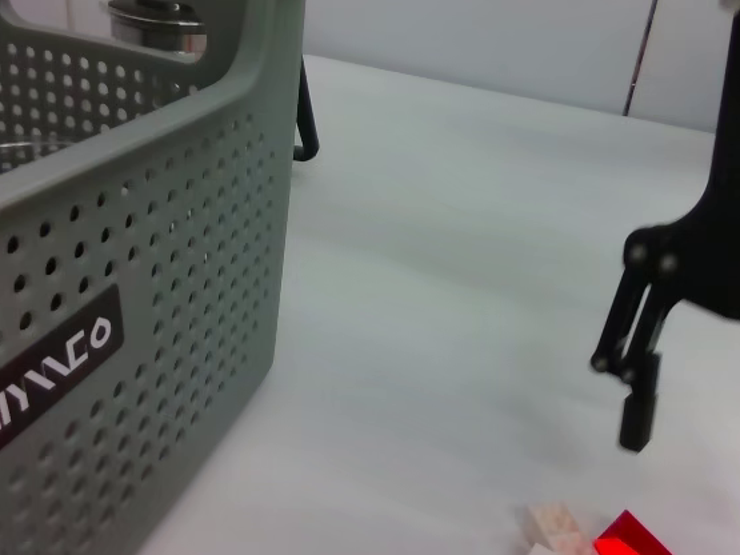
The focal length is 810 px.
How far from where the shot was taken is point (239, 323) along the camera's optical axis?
12.38 inches

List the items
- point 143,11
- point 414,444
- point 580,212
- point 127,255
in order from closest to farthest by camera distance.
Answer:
point 127,255, point 414,444, point 143,11, point 580,212

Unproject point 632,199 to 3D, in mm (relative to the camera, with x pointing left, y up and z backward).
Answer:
(-197, 59, -609)

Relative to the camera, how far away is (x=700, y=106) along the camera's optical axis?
78.2 centimetres

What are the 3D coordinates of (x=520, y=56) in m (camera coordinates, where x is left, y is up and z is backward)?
(-0.152, 0.224, -0.821)

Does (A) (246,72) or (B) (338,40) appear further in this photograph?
(B) (338,40)

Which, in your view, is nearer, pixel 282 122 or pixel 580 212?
pixel 282 122

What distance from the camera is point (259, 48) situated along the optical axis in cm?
25.8

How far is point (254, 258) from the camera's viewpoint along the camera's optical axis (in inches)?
12.35

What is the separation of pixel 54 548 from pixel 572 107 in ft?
2.273

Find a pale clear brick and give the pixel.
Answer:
(556, 536)

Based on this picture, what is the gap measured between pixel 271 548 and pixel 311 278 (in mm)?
195

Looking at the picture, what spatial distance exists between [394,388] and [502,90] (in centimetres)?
53.9

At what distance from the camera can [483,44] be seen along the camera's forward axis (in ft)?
2.720

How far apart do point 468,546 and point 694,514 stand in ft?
0.317

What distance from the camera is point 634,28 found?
77.4 centimetres

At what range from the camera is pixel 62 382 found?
8.39 inches

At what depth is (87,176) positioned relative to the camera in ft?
0.645
